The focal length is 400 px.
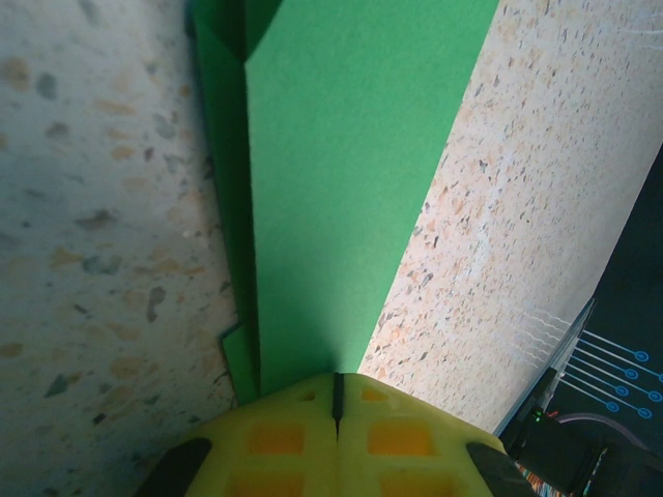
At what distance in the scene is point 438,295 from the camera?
0.415 feet

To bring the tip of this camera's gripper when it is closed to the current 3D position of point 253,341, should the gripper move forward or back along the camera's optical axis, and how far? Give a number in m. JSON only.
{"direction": "back", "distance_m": 0.024}

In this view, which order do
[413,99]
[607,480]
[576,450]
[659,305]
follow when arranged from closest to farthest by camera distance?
[413,99], [607,480], [576,450], [659,305]

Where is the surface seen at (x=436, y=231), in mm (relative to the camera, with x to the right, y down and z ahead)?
(28, -4, 107)

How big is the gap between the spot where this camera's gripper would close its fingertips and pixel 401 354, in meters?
0.036

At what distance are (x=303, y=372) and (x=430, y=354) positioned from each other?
74 millimetres

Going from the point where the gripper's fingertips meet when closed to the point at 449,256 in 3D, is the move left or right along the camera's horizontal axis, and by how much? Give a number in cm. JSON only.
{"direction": "right", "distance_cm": 3.4}

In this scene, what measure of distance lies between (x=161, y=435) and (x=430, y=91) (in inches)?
2.77

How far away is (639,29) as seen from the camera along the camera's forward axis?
18.7 centimetres

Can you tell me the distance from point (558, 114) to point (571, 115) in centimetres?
1.7

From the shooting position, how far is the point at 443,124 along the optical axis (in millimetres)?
74

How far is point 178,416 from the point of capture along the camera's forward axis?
0.208ft

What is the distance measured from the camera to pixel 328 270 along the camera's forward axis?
72 mm

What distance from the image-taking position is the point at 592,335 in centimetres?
67.0

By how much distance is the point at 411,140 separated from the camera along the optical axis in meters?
0.071

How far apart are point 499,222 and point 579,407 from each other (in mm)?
747

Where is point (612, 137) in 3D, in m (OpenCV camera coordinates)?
(0.170, -0.067, 0.241)

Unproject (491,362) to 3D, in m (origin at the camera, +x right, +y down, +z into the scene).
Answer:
(0.091, 0.065, 0.229)

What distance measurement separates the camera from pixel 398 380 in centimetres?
13.0

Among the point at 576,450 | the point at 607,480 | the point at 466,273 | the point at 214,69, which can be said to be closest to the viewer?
the point at 214,69

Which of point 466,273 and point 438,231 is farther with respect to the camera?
point 466,273

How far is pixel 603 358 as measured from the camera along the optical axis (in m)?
0.668

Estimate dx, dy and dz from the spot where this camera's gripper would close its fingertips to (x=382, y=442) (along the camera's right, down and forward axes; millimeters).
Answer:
(7, -2, -26)

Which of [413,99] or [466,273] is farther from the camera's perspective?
[466,273]

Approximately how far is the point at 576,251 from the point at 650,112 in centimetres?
12.9

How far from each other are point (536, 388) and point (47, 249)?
529 mm
